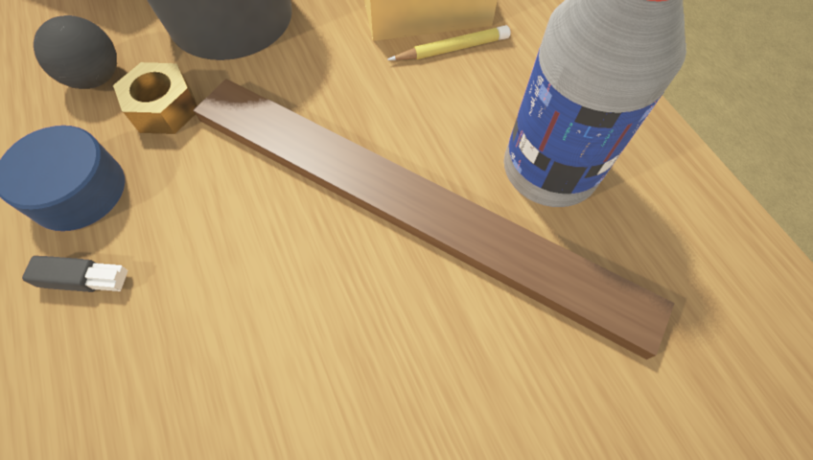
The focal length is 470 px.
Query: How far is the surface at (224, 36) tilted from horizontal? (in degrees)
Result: 86°
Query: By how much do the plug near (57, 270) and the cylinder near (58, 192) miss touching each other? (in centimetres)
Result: 2 cm
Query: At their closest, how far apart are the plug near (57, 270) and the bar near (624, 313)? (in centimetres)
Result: 10 cm
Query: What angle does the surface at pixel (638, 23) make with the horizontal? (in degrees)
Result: 60°
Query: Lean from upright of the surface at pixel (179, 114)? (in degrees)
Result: 0°
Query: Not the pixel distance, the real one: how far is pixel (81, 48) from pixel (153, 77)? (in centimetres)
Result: 4 cm
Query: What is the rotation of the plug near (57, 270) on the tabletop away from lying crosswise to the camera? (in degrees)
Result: 5°
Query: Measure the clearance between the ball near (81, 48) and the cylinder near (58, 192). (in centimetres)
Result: 4 cm
